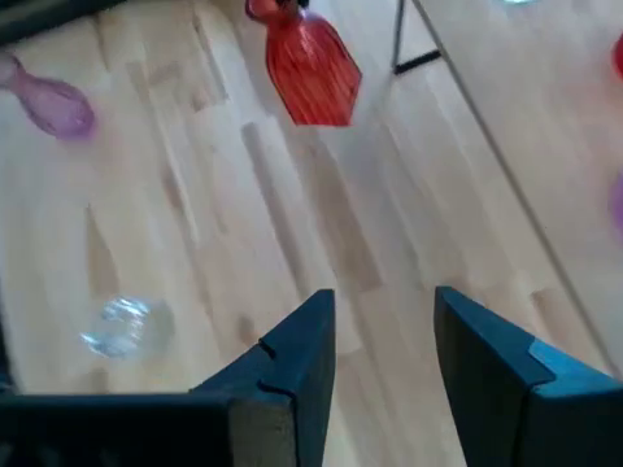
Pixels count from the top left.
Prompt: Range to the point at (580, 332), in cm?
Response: 39.9

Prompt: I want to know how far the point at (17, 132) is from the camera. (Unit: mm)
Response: 535

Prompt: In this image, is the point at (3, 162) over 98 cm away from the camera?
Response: No.

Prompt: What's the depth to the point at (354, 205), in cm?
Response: 45.9

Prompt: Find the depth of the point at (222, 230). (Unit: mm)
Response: 474

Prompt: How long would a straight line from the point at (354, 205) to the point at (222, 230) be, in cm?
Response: 14.9

